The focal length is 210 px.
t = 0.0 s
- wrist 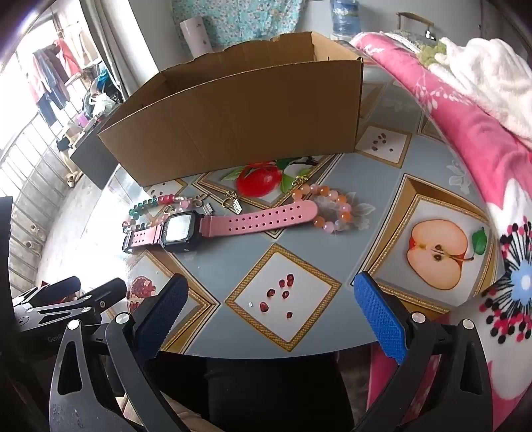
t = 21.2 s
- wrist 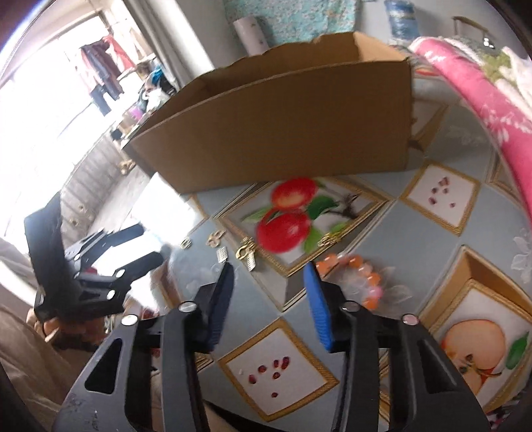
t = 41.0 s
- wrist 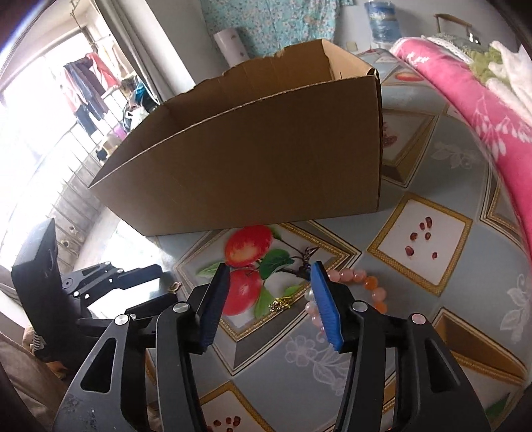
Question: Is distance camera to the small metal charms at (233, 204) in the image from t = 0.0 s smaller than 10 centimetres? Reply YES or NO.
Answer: NO.

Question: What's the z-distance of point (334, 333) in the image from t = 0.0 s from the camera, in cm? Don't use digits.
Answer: Twelve centimetres.

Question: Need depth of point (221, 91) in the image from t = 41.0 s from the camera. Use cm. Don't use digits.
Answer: Twenty-six centimetres.

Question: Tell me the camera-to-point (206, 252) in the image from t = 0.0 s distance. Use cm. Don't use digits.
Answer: Eighteen centimetres.

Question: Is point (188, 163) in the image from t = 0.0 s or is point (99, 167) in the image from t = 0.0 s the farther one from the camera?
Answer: Point (99, 167) in the image from t = 0.0 s.

